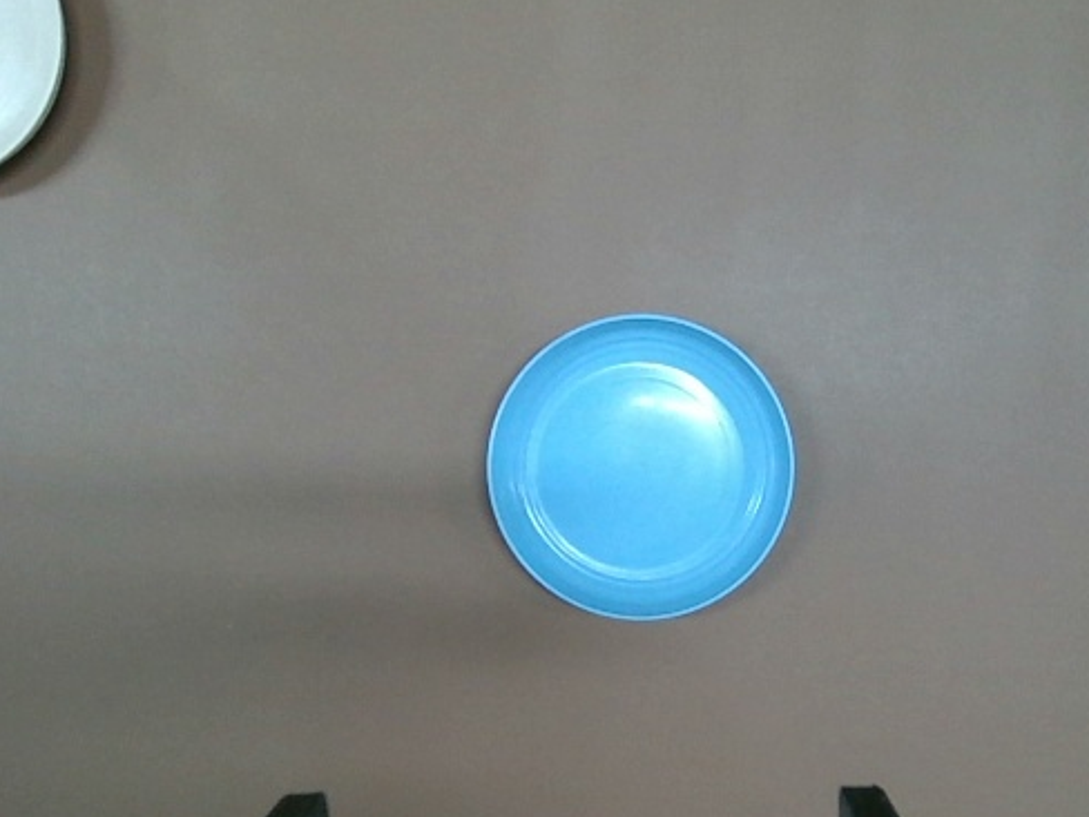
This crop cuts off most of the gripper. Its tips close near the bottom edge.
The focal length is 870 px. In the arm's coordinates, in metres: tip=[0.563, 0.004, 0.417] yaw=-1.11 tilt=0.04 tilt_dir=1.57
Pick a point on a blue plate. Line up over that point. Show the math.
Blue plate: pixel (643, 447)
Where the gripper would land: (644, 513)
Gap right in the image ≈ 0.000 m
Gap up in the image ≈ 0.043 m
Image right, in the arm's axes = (cos(yaw), sin(yaw)) = (cos(-1.11), sin(-1.11)) = (0.445, -0.896)
Image up, in the arm's axes = (-sin(yaw), cos(yaw)) = (0.896, 0.445)
Move = gap right × image right + gap up × image up = 0.000 × (0.445, -0.896) + 0.043 × (0.896, 0.445) = (0.039, 0.019) m
Goal = tip + move = (0.563, 0.004) + (0.039, 0.019) = (0.602, 0.023) m
Distance to move = √(0.039² + 0.019²) = 0.043 m
Lined up already (within 0.02 m)? 0.043 ≥ 0.02, so no
